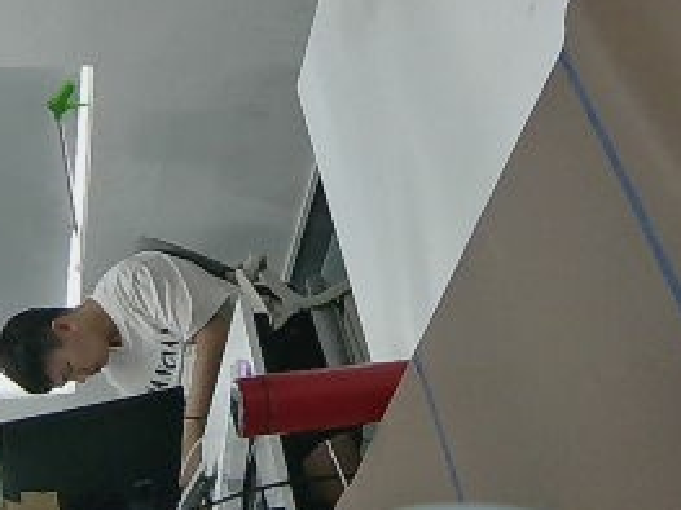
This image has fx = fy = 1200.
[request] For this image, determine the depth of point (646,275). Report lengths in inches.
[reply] 29.0 in.
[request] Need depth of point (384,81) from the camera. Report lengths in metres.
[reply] 1.446 m.
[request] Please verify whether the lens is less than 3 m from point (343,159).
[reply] Yes.
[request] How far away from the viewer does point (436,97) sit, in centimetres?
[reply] 129.2 cm.
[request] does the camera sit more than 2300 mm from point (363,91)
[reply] No.
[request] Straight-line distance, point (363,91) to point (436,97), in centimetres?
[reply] 24.3 cm.
